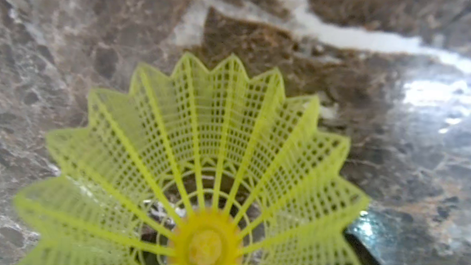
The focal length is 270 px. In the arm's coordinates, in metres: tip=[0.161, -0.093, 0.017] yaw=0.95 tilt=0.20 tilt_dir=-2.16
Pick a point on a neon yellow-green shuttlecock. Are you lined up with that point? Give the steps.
Neon yellow-green shuttlecock: at (142, 248)
Spot straight below the gripper: (252, 217)
Gap right in the picture ≈ -0.028 m
Gap up in the picture ≈ 0.014 m (measured parallel to the ground, though from here the point appears below the landing spot)
Picture right, in the arm's axes = (cos(yaw), sin(yaw)) = (cos(0.95), sin(0.95)) = (0.582, 0.813)
Picture up, in the arm's axes = (-sin(yaw), cos(yaw)) = (-0.813, 0.582)
Move = gap right · picture right + gap up · picture up = -0.028 · (0.582, 0.813) + 0.014 · (-0.813, 0.582) = (-0.028, -0.015) m
New position = tip + move = (0.161, -0.093) + (-0.028, -0.015) = (0.133, -0.108) m
Length of the move = √((-0.028)² + (-0.015)²) = 0.032 m
Lined up (within 0.02 m)? 0.032 ≥ 0.02, so no
